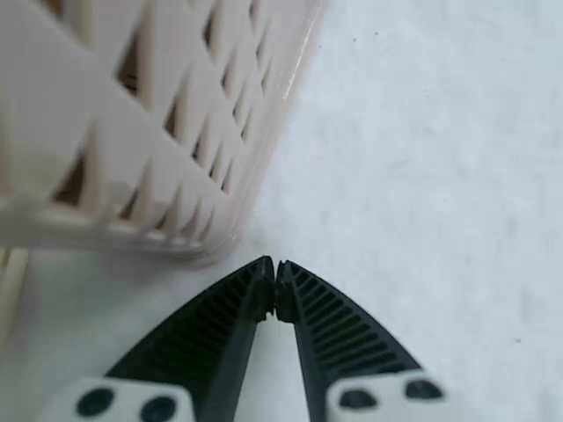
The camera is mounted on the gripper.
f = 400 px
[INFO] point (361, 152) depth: 14.2 cm
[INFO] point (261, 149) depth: 14.0 cm
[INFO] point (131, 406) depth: 7.3 cm
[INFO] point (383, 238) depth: 13.9 cm
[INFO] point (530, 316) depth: 13.7 cm
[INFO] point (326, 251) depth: 13.8 cm
